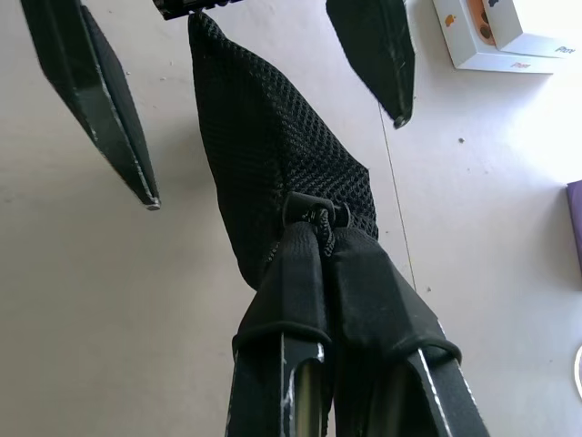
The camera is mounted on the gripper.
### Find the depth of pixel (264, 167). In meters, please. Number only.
0.128

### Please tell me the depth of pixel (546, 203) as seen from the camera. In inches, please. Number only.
14.4

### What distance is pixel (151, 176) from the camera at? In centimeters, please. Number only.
9.8

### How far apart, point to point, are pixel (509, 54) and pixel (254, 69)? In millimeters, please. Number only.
326

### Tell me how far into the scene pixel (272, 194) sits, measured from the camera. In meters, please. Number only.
0.126

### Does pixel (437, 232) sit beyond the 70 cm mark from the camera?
no

